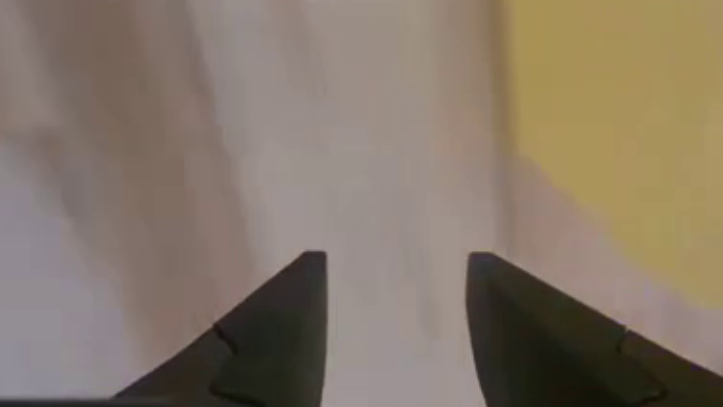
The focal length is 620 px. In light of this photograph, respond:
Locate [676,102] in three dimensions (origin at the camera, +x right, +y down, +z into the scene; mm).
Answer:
(99, -32, 197)

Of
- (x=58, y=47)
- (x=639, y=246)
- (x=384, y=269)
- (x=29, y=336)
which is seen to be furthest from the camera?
(x=639, y=246)

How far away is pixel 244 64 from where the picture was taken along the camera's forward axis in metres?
0.149

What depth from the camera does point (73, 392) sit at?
0.544ft

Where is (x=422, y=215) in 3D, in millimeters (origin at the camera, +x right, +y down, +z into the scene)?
(18, 3, 182)

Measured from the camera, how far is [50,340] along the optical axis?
0.520 ft

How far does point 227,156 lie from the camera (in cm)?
15.6

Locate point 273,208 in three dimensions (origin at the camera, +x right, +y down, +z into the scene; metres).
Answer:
(-0.024, 0.001, 0.166)

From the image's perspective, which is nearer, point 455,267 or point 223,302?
point 223,302

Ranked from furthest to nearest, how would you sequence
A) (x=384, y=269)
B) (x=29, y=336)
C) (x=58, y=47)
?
(x=384, y=269), (x=29, y=336), (x=58, y=47)

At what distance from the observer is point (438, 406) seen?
0.694 ft

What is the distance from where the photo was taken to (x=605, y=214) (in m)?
0.205

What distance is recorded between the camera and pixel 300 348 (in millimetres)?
76

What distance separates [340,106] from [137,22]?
0.177 feet

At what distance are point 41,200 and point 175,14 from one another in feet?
0.179

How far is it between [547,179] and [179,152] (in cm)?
11.0

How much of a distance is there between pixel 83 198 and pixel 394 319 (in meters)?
0.096

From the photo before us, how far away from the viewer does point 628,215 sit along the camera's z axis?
209mm

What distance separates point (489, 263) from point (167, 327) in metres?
0.102

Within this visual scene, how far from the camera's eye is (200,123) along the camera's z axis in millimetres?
151

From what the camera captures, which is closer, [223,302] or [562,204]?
[223,302]

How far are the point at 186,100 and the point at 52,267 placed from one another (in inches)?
2.10

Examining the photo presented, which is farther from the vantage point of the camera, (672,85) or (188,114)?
(672,85)
